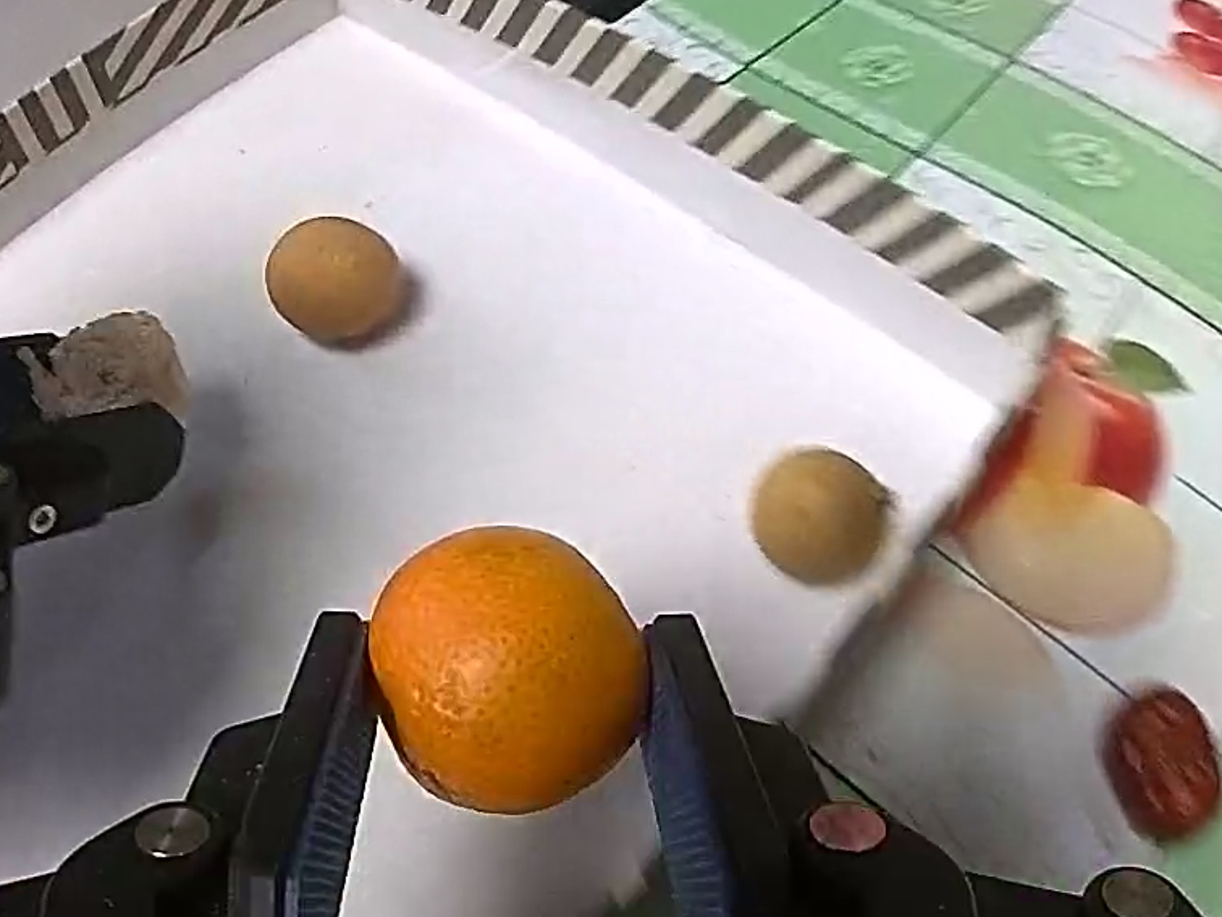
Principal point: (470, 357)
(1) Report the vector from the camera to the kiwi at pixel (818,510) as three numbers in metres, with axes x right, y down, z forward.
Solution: (0.053, 0.021, 0.160)
